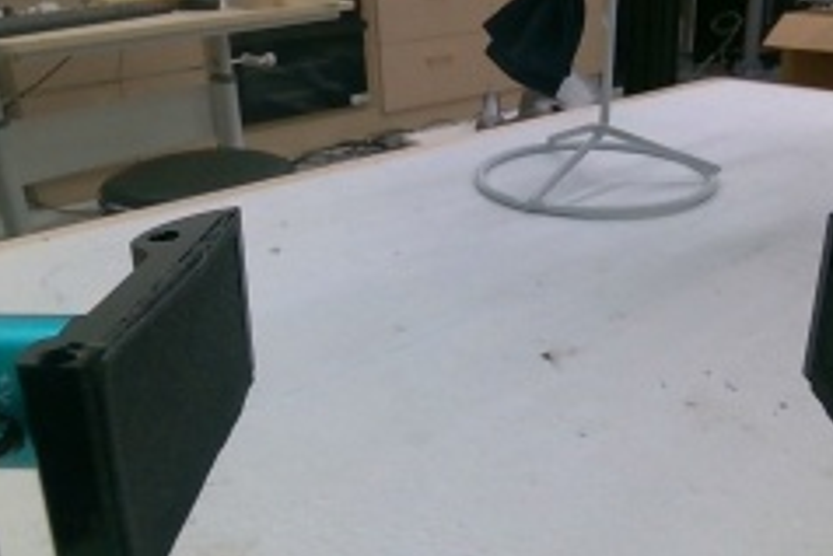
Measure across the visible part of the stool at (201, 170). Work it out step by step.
Actual size: about 29.3 cm
Endpoints: (100, 193), (275, 154)
Size in pixels = sqrt((275 - 100)^2 + (193 - 154)^2) = 179 px
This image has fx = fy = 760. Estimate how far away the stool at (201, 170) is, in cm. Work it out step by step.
Distance from the camera = focal length * actual size / size in pixels = 760 * 29.3 / 179 = 124.4 cm
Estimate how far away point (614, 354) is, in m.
0.253
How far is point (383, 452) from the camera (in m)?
0.208
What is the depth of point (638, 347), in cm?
25.7
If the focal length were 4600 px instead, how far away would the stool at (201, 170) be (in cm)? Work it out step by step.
Distance from the camera = focal length * actual size / size in pixels = 4600 * 29.3 / 179 = 753.0 cm
